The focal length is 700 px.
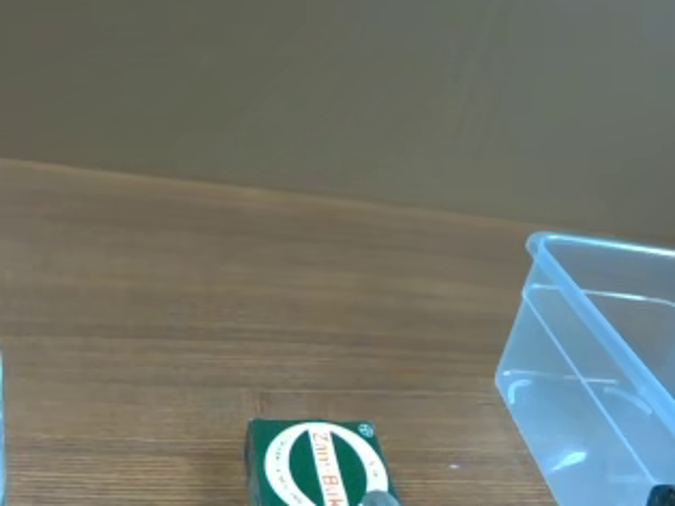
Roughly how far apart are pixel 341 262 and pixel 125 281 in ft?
0.55

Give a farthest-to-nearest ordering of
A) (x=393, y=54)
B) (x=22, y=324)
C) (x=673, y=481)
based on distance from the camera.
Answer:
(x=393, y=54), (x=22, y=324), (x=673, y=481)

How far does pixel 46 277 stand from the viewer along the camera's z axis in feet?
1.42

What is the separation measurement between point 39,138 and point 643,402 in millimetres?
493

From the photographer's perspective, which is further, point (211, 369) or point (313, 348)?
point (313, 348)

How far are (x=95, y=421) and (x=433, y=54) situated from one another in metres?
0.42

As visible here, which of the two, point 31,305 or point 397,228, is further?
point 397,228

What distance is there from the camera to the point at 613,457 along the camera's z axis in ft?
1.04

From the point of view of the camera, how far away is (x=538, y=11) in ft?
1.96

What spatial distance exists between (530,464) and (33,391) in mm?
264

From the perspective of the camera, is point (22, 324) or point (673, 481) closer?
point (673, 481)

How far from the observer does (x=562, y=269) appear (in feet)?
1.24

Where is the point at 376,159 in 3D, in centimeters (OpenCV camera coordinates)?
(3.4, -8.4, 63.9)

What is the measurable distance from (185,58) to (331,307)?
244 mm

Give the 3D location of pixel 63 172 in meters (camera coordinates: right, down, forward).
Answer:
(-0.228, -0.067, 0.571)

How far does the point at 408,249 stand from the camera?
583mm

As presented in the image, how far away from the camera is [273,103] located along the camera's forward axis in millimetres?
595

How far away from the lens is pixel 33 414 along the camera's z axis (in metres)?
0.33

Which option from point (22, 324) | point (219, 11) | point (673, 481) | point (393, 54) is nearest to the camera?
point (673, 481)

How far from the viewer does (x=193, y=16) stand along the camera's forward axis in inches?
21.55

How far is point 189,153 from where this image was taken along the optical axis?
1.979ft

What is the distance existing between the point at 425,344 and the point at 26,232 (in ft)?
0.93

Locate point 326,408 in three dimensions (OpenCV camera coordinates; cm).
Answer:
(-0.6, 8.6, 38.2)
